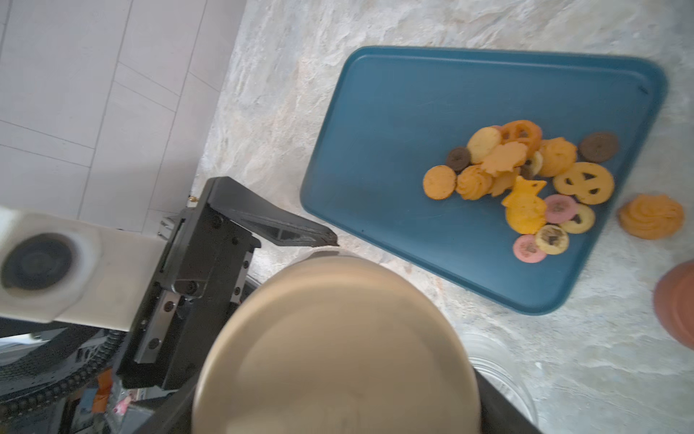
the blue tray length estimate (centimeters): 40
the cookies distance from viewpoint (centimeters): 26
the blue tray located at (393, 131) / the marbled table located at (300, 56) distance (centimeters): 26
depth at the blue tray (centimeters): 37
